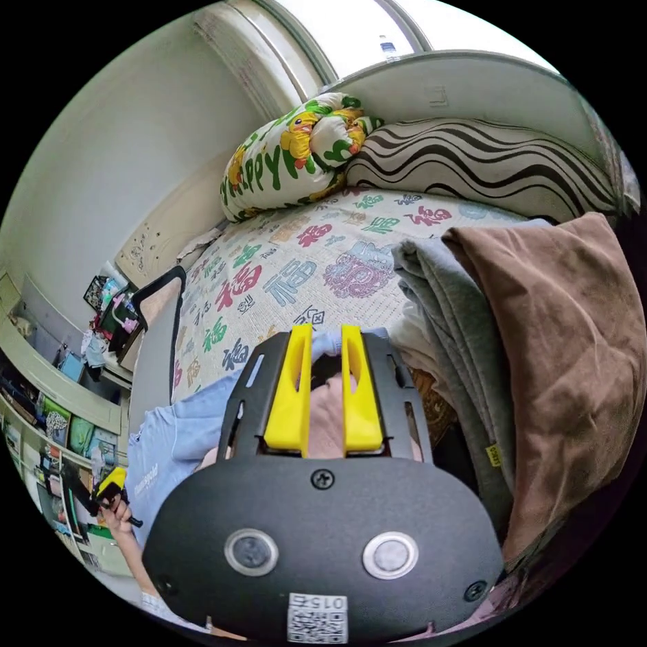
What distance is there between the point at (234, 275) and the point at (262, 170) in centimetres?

52.1

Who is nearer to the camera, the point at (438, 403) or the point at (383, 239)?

point at (438, 403)

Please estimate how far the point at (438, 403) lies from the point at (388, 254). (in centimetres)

31.1

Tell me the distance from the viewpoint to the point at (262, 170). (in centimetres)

70.8

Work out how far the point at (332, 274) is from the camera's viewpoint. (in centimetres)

42.9

